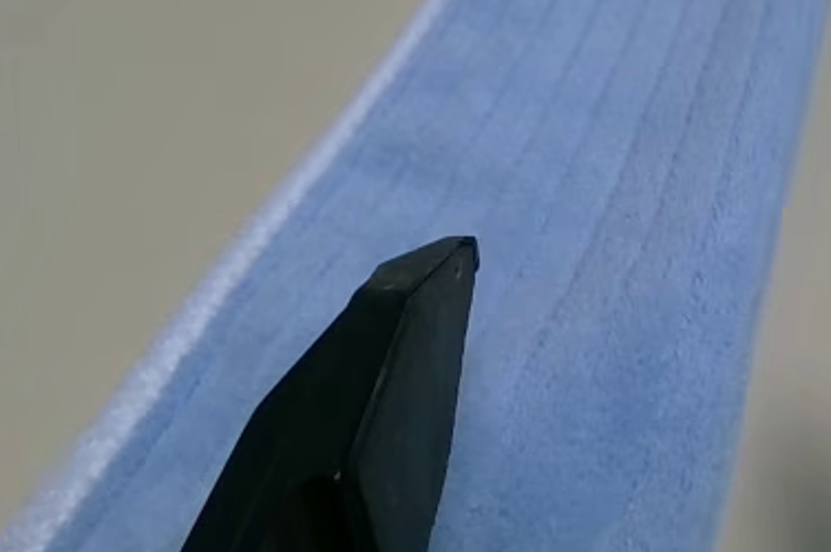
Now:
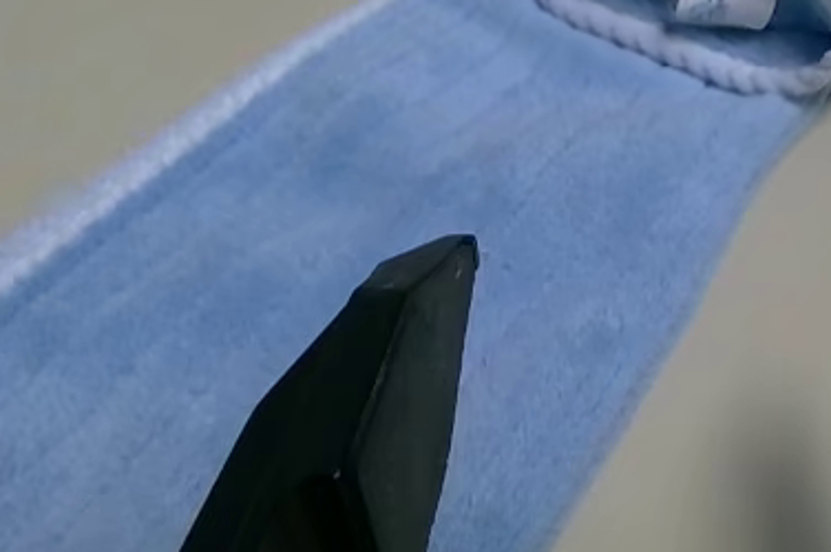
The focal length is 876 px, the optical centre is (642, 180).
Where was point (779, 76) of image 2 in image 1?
moved
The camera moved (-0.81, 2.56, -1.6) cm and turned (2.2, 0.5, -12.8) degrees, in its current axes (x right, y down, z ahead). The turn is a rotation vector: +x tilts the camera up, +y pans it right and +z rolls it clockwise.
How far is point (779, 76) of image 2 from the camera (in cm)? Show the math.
Same point in image 1: it moved, so can't triangulate
Estimated depth ≈ 22.6 cm
